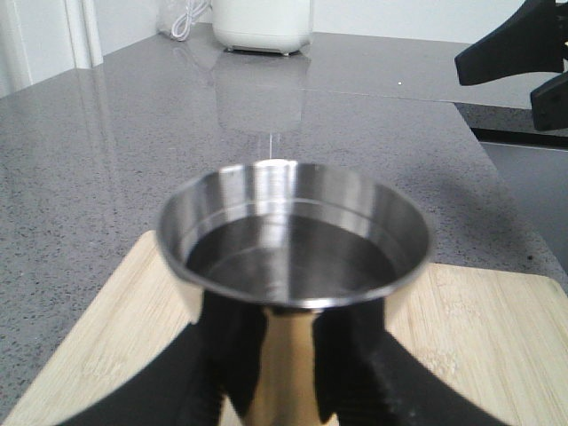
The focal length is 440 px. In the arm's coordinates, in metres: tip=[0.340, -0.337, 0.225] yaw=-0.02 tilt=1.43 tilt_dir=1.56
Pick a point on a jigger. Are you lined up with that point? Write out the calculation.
Jigger: at (296, 248)
Going straight down, the gripper lands at: (282, 319)
Offset right in the image ≈ 0.002 m
Offset up in the image ≈ -0.004 m
Image right, in the arm's axes = (cos(yaw), sin(yaw)) = (cos(-0.02), sin(-0.02)) = (1.000, -0.020)
Image up, in the arm's axes = (-sin(yaw), cos(yaw)) = (0.020, 1.000)
Move = offset right × image right + offset up × image up = 0.002 × (1.000, -0.020) + (-0.004) × (0.020, 1.000) = (0.002, -0.004) m
Goal = tip + move = (0.340, -0.337) + (0.002, -0.004) = (0.342, -0.341) m
Distance to move = √(0.002² + (-0.004)²) = 0.004 m
Lined up (within 0.02 m)? 0.004 < 0.02, so yes
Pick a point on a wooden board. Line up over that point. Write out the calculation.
Wooden board: at (485, 328)
Going straight down, the gripper lands at: (282, 319)
Offset right in the image ≈ 0.114 m
Offset up in the image ≈ 0.094 m (measured parallel to the ground, though from here the point appears below the landing spot)
Image right, in the arm's axes = (cos(yaw), sin(yaw)) = (cos(-0.02), sin(-0.02)) = (1.000, -0.020)
Image up, in the arm's axes = (-sin(yaw), cos(yaw)) = (0.020, 1.000)
Move = offset right × image right + offset up × image up = 0.114 × (1.000, -0.020) + 0.094 × (0.020, 1.000) = (0.116, 0.092) m
Goal = tip + move = (0.340, -0.337) + (0.116, 0.092) = (0.456, -0.245) m
Distance to move = √(0.116² + 0.092²) = 0.148 m
Lined up before moving (within 0.02 m)? 0.148 ≥ 0.02, so no
